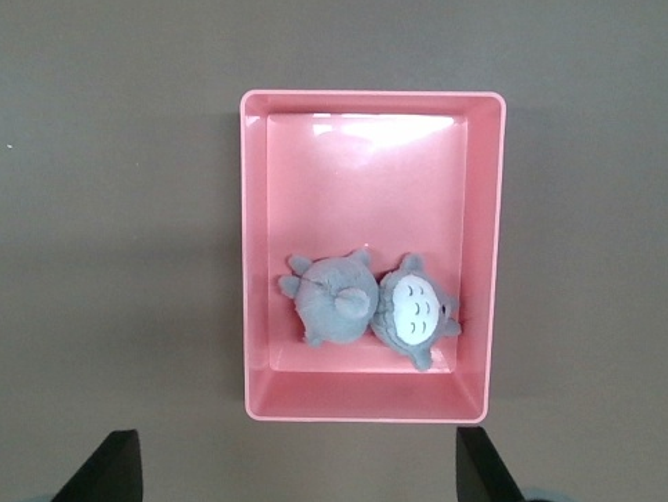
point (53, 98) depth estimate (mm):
579
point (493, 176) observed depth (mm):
505
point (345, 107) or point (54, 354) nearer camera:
point (345, 107)
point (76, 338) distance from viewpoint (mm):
630
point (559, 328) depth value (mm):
618
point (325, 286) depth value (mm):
545
